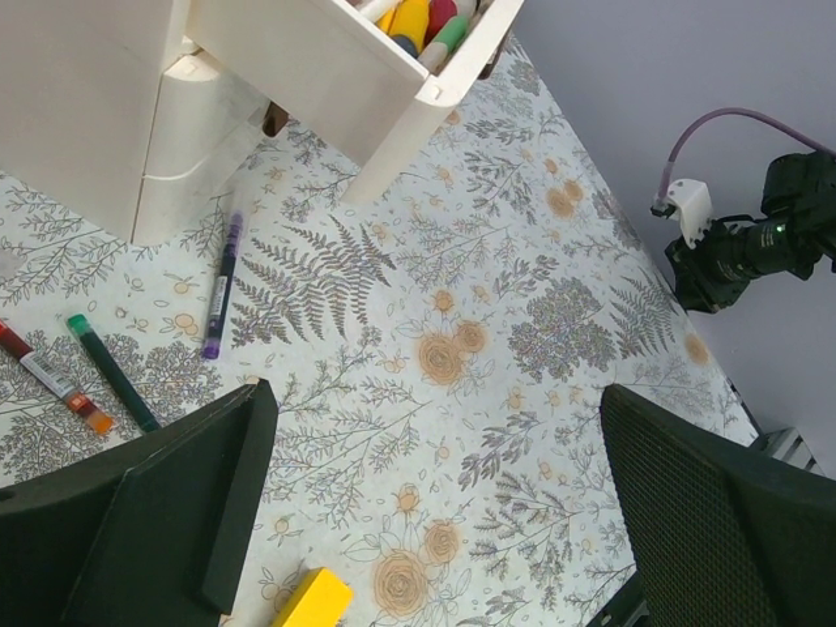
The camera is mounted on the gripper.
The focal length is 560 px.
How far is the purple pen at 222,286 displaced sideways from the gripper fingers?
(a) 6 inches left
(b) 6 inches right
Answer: (a)
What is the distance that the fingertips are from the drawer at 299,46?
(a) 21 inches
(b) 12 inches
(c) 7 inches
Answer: (c)
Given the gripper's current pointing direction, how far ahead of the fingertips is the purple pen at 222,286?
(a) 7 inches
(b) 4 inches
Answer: (a)
